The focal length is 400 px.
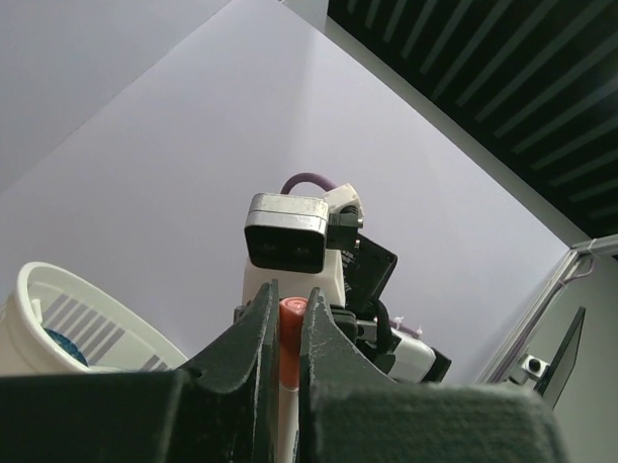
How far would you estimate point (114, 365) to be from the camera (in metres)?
0.748

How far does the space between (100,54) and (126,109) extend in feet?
0.449

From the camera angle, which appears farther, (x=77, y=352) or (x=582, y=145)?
(x=582, y=145)

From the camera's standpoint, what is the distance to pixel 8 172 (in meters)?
0.820

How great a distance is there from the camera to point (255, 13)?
954 millimetres

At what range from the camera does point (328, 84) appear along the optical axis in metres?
0.929

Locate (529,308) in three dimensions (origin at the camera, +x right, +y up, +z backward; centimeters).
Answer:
(48.7, -17.1, -85.4)

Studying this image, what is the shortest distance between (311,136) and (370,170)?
0.513 feet

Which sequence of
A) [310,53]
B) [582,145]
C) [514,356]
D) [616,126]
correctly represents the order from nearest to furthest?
[514,356]
[310,53]
[616,126]
[582,145]

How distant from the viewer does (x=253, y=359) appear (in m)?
0.084

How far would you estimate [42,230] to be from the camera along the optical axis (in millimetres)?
836

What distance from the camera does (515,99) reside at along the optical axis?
268.5 centimetres

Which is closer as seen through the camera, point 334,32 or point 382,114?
point 382,114

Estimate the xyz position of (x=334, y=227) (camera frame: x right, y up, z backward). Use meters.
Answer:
(0.013, 0.002, -0.204)

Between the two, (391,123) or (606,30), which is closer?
(391,123)

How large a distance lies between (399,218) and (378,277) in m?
0.613

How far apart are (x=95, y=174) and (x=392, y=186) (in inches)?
25.87

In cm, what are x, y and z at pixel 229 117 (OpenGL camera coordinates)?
(-18.2, 26.0, -90.3)

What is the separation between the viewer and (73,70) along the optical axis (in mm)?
760

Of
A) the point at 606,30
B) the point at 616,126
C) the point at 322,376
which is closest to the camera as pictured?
the point at 322,376

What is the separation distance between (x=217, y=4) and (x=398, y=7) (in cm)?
222.0

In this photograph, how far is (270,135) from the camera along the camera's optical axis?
90.0 centimetres

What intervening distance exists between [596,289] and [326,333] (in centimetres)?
301.9
